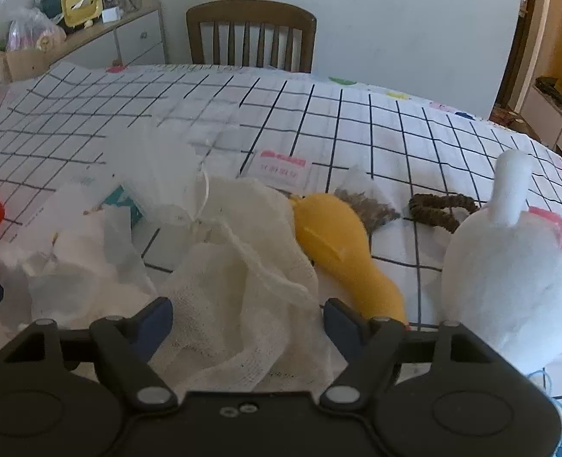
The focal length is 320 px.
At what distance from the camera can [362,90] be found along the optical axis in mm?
407

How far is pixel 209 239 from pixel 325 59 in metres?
1.045

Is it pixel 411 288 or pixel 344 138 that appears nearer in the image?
pixel 411 288

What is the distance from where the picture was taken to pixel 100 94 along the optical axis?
0.389 metres

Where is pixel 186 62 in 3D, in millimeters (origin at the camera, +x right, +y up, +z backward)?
(-348, 641, -1072)

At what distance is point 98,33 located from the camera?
63.9cm

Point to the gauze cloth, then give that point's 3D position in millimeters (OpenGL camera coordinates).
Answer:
[239,280], at (-21, -27, -164)

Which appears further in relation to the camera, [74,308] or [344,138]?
[344,138]

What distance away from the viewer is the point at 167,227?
0.229 meters

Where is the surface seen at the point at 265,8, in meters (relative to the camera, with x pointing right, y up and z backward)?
(-0.030, 0.670, -0.810)

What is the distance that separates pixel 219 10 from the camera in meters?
0.846

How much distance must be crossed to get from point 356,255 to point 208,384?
0.109 meters

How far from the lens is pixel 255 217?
6.96 inches

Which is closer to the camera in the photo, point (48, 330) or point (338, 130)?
point (48, 330)

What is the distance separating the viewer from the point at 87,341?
2.93 inches

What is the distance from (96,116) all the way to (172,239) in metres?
0.252

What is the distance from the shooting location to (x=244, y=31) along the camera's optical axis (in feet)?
3.030

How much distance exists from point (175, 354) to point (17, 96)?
0.603 meters
